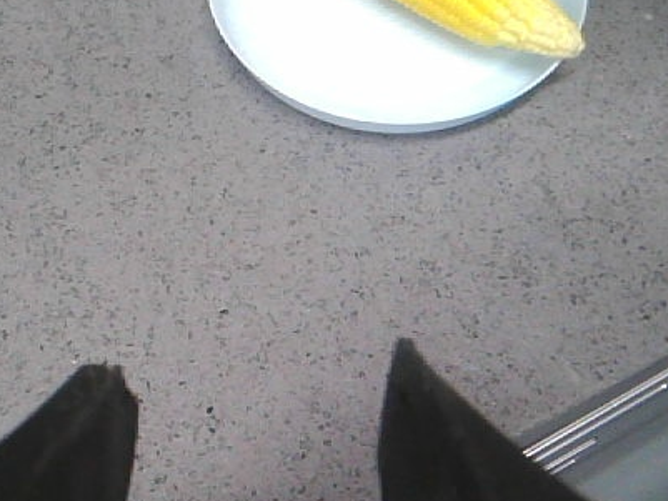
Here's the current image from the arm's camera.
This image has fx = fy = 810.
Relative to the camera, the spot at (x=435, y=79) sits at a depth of 39.1 cm.
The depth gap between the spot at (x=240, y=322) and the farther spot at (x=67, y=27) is 7.0 cm.
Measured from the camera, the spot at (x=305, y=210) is 35.8 cm away.
